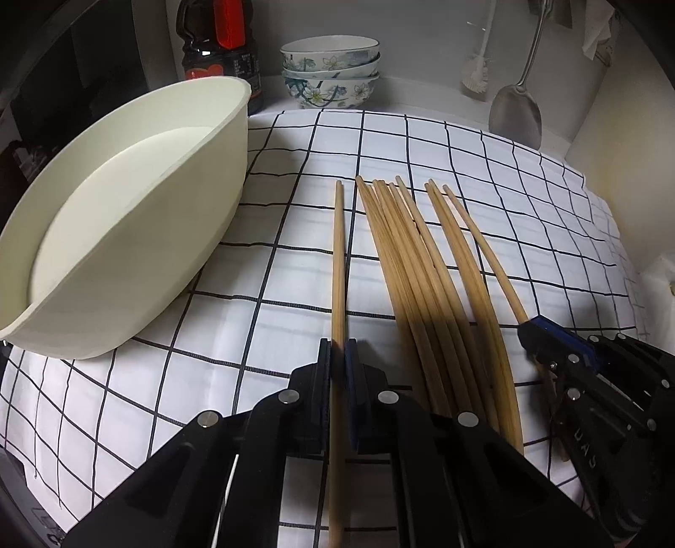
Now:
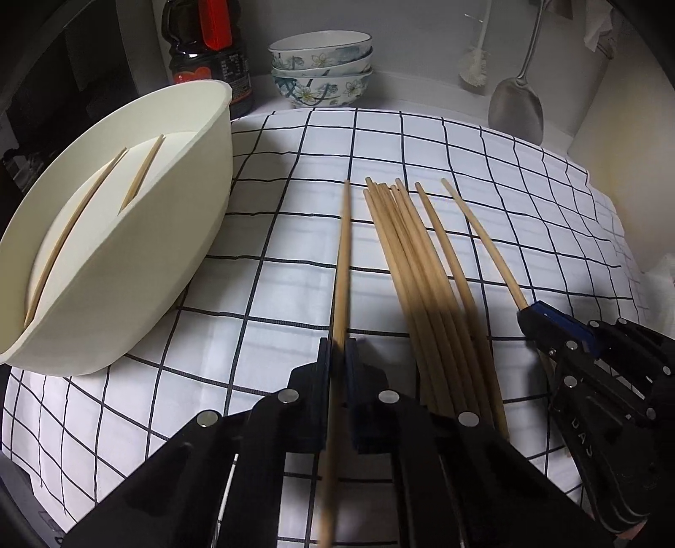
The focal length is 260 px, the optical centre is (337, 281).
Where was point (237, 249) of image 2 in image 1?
[251, 237]
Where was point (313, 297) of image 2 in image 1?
[325, 282]
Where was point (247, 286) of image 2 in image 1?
[261, 271]
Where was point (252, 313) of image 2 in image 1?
[266, 296]
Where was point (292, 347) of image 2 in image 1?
[305, 328]
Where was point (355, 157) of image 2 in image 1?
[362, 156]
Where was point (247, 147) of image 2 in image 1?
[258, 144]
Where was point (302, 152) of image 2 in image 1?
[312, 150]
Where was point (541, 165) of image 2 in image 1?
[538, 168]
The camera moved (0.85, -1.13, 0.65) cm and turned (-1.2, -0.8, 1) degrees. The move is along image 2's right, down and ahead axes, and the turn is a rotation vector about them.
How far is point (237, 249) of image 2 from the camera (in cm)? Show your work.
In image 1: (251, 237)
Lens distortion: small
Without the rotation = (251, 237) rotated by (1.2, 0.8, -1) degrees = (254, 233)
Parallax in x = 254 − 237 = 17 px
Pixels from centre = 254 − 337 = -83 px
Depth = (focal length × move right − pixels from centre × move ahead) / parallax = (260 × 0.85 − (-83) × 0.65) / 17 = (221 − (-53.95)) / 17 = 274.95 / 17 = 16.2 cm
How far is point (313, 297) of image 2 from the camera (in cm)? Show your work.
In image 1: (325, 282)
Lens distortion: small
Without the rotation = (325, 282) rotated by (1.2, 0.8, -1) degrees = (329, 277)
Parallax in y = 277 − 297 = -20 px
Pixels from centre = 277 − 281 = -4 px
Depth = (focal length × move down − pixels from centre × move ahead) / parallax = (260 × (-1.13) − (-4) × 0.65) / (-20) = (-293.8 − (-2.6)) / (-20) = -291.2 / (-20) = 14.6 cm
